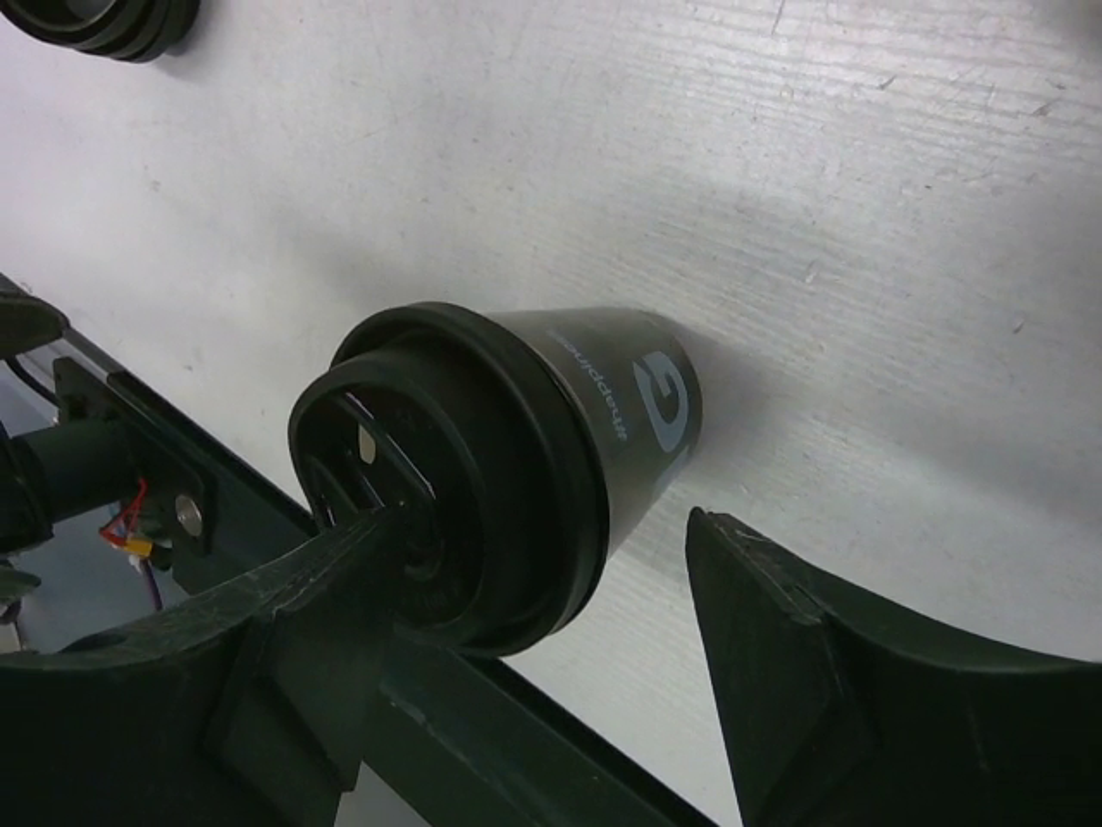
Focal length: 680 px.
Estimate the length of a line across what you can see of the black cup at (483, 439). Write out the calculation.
Physical size ≈ 8.4 cm
Edge pixels: (344, 340), (621, 538)
Size in the image = √((621 − 344)² + (538 − 340)²) = 340 px
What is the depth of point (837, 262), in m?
0.19
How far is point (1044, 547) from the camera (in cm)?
18.2
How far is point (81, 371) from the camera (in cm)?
49.4
